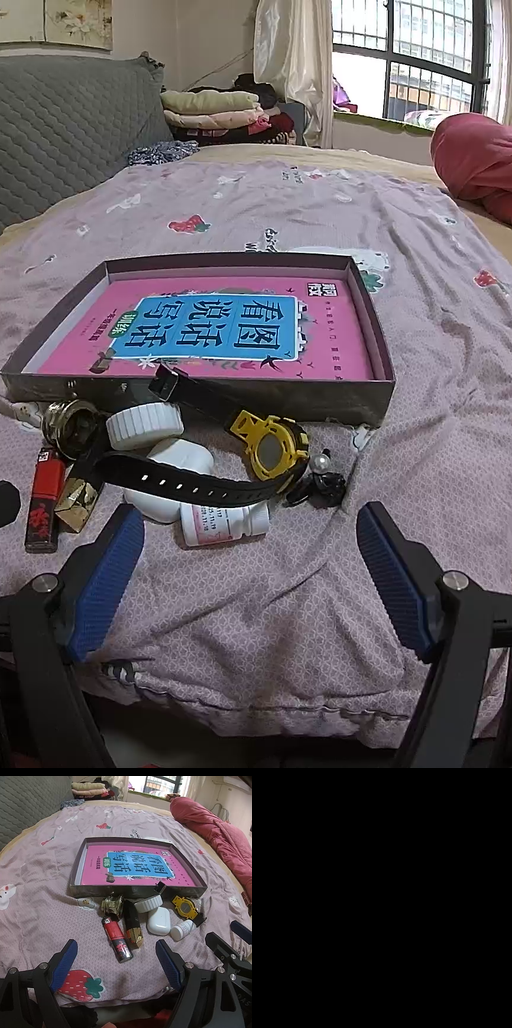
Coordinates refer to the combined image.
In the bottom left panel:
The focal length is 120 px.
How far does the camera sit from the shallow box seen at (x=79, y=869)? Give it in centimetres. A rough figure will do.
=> Approximately 25 centimetres.
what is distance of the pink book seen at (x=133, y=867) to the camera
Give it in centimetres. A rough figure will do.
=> Estimated at 29 centimetres.
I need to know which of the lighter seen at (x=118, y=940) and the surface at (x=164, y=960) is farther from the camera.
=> The lighter seen at (x=118, y=940) is the farther one.
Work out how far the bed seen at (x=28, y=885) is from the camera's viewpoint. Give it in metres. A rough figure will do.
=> 0.21 metres, roughly.
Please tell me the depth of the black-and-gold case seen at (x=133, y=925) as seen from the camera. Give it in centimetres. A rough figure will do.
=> Around 19 centimetres.
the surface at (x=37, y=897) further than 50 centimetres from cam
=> No.
